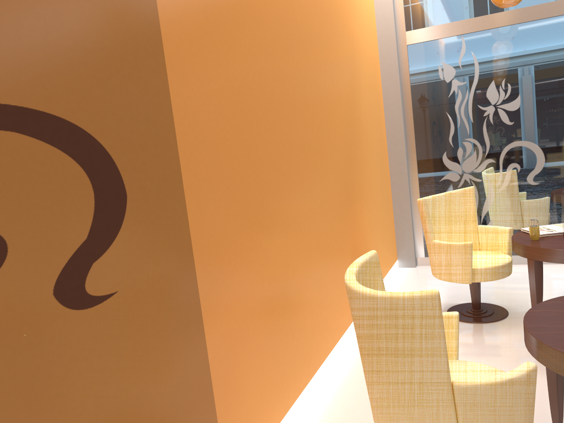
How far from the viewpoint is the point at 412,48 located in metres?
5.36

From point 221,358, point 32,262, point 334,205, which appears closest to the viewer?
point 32,262

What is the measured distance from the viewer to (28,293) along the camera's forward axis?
1.27 metres

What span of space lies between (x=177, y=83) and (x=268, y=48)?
3.17 ft

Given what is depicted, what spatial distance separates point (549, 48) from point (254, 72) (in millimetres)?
3729

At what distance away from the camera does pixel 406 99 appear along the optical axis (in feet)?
17.9

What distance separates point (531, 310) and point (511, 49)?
12.1 ft

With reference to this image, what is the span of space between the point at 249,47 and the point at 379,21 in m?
3.34

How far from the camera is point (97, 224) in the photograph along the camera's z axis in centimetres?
150

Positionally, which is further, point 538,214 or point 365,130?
point 538,214

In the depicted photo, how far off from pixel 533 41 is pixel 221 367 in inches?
182

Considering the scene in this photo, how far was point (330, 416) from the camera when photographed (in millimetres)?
2783

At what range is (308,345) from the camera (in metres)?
3.02

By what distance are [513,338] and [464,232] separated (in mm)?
1069

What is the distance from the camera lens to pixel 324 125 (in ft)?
11.7

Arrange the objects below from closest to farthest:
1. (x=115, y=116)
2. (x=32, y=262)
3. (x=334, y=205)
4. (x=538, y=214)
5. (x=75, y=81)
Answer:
(x=32, y=262), (x=75, y=81), (x=115, y=116), (x=334, y=205), (x=538, y=214)

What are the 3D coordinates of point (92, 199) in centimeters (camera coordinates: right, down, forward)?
(-58, -4, 149)

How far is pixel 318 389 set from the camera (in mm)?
3108

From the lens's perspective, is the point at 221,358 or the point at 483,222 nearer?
the point at 221,358

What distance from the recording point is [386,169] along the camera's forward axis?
17.9ft

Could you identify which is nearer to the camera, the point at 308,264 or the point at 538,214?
the point at 308,264

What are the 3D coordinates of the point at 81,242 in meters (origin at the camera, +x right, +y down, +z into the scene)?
(-0.59, 0.09, 1.44)

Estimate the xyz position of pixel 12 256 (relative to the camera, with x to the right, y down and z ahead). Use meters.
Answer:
(-0.68, 0.12, 1.24)
